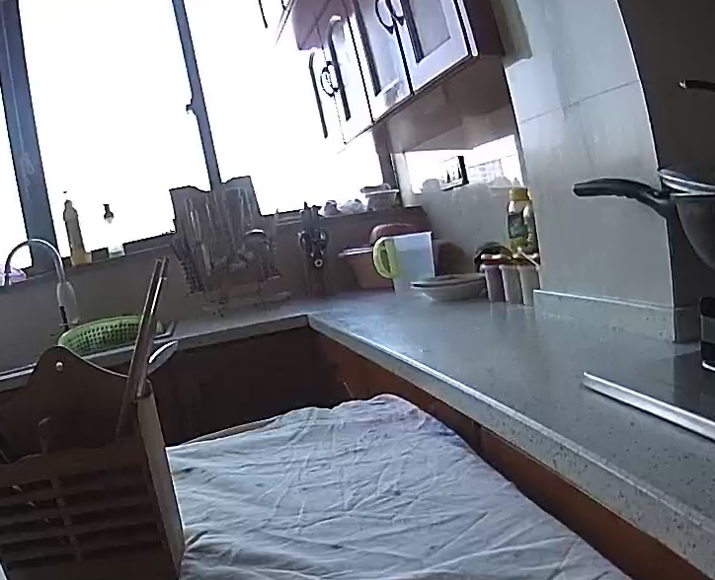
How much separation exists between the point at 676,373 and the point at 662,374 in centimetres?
1.7

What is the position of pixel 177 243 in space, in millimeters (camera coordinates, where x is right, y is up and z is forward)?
(-559, 159, 1866)

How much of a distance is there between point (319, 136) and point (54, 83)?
103.3 centimetres

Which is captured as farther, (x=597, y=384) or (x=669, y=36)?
(x=669, y=36)

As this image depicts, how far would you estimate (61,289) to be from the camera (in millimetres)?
1824

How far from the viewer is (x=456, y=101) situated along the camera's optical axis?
1.475 meters

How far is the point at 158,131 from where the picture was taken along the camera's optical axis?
2.182 meters

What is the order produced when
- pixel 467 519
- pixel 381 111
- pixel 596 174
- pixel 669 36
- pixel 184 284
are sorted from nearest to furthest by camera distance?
pixel 467 519, pixel 669 36, pixel 596 174, pixel 381 111, pixel 184 284

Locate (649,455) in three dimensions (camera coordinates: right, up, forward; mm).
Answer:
(211, -102, 385)

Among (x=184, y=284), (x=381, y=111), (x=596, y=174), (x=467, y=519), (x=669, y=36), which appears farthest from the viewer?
(x=184, y=284)

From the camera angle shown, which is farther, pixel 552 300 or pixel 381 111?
pixel 381 111

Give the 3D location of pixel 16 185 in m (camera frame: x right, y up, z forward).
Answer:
(-1.238, 0.452, 2.013)

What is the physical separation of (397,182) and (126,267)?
111.7 centimetres

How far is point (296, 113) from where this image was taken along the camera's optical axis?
2.328m

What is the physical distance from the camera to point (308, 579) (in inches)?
15.33

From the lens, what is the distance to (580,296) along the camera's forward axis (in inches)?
37.95

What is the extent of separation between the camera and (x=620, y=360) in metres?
0.656

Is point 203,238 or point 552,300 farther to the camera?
point 203,238

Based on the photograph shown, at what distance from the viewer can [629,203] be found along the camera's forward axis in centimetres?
82.3

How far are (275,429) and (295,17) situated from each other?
157.1 centimetres

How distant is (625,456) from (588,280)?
0.612 metres

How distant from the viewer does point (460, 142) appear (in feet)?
6.126

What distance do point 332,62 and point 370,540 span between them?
1.733m
